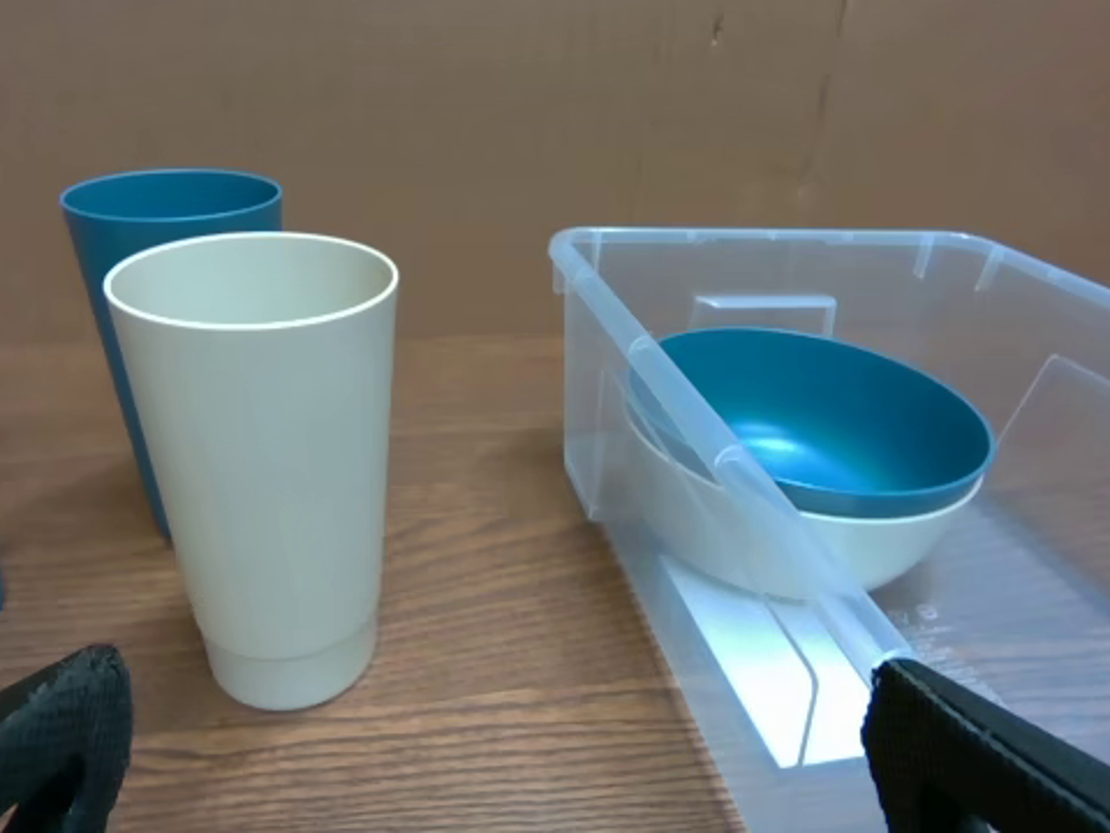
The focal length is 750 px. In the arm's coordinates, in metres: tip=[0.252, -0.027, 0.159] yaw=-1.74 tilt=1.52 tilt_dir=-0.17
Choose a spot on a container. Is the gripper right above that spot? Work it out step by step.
Container: at (1064, 605)
Spot straight below the gripper: below the image
Error right in the image ≈ 0.288 m
Error up in the image ≈ 0.210 m
Image right, in the arm's axes = (cos(yaw), sin(yaw)) = (cos(-1.74), sin(-1.74)) = (-0.168, -0.986)
Image up, in the arm's axes = (-sin(yaw), cos(yaw)) = (0.986, -0.168)
Move = error right * image right + error up * image up = 0.288 * (-0.168, -0.986) + 0.210 * (0.986, -0.168) = (0.159, -0.319) m
New position = tip + move = (0.252, -0.027) + (0.159, -0.319) = (0.411, -0.346) m
Length of the move = sqrt(0.159^2 + (-0.319)^2) = 0.356 m
Lined up (within 0.02 m)? 0.356 >= 0.02, so no
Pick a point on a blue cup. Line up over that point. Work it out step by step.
Blue cup: at (139, 223)
Spot straight below the gripper: below the image
Error right in the image ≈ -0.140 m
Error up in the image ≈ 0.219 m
Image right, in the arm's axes = (cos(yaw), sin(yaw)) = (cos(-1.74), sin(-1.74)) = (-0.168, -0.986)
Image up, in the arm's axes = (-sin(yaw), cos(yaw)) = (0.986, -0.168)
Move = error right * image right + error up * image up = -0.140 * (-0.168, -0.986) + 0.219 * (0.986, -0.168) = (0.239, 0.101) m
New position = tip + move = (0.252, -0.027) + (0.239, 0.101) = (0.491, 0.074) m
Length of the move = sqrt(0.239^2 + 0.101^2) = 0.259 m
Lined up already (within 0.02 m)? 0.259 >= 0.02, so no
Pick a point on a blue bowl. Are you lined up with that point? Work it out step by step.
Blue bowl: at (863, 436)
Spot straight below the gripper: below the image
Error right in the image ≈ 0.203 m
Error up in the image ≈ 0.286 m
Image right, in the arm's axes = (cos(yaw), sin(yaw)) = (cos(-1.74), sin(-1.74)) = (-0.168, -0.986)
Image up, in the arm's axes = (-sin(yaw), cos(yaw)) = (0.986, -0.168)
Move = error right * image right + error up * image up = 0.203 * (-0.168, -0.986) + 0.286 * (0.986, -0.168) = (0.248, -0.248) m
New position = tip + move = (0.252, -0.027) + (0.248, -0.248) = (0.500, -0.275) m
Length of the move = sqrt(0.248^2 + (-0.248)^2) = 0.351 m
Lined up (within 0.02 m)? 0.351 >= 0.02, so no
